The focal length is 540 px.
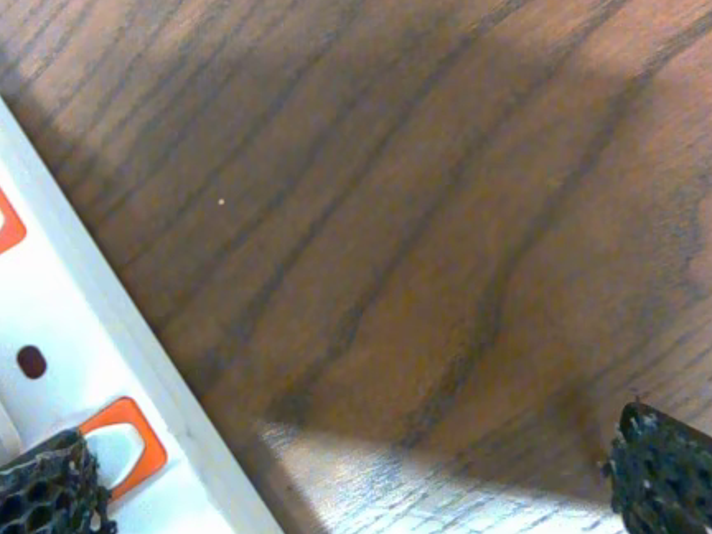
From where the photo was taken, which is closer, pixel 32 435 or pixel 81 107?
pixel 32 435

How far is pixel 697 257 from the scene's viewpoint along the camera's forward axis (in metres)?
0.105

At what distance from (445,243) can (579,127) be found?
0.114ft

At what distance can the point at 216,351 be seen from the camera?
0.394ft

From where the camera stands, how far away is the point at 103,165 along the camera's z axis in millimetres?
125

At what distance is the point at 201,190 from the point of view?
4.76 inches

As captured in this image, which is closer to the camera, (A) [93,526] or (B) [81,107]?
(A) [93,526]

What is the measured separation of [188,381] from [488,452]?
6.7 cm

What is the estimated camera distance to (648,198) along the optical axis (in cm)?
10.7

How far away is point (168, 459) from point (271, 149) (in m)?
0.068

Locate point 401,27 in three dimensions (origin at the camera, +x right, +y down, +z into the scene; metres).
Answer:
(0.010, -0.051, 0.114)

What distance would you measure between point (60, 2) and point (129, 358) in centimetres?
9.0

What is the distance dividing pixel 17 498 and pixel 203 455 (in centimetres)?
3.8

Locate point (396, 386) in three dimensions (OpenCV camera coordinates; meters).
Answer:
(0.008, 0.025, 0.114)

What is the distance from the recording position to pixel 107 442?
101mm

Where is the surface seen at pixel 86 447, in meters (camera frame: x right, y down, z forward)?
(-0.049, 0.033, 0.094)

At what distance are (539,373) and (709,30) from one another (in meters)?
0.074

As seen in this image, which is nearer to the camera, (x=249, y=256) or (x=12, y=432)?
(x=12, y=432)

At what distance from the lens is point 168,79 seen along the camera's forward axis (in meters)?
0.122

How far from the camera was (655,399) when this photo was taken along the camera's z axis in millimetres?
106

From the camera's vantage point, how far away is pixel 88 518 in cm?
9.4
